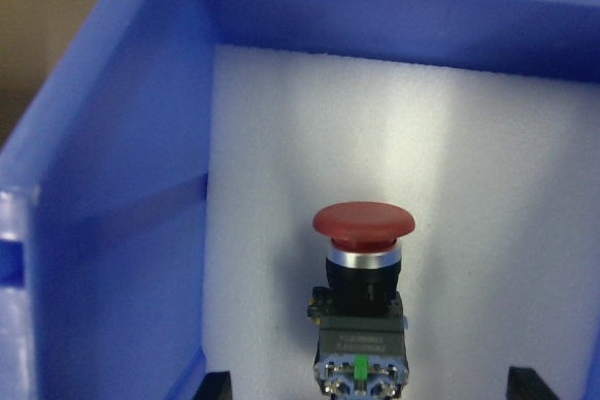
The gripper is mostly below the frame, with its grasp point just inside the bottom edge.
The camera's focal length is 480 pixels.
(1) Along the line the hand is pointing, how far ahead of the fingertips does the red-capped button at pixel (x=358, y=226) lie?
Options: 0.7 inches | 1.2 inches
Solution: 0.7 inches
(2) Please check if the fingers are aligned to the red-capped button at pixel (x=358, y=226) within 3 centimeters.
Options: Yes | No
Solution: No
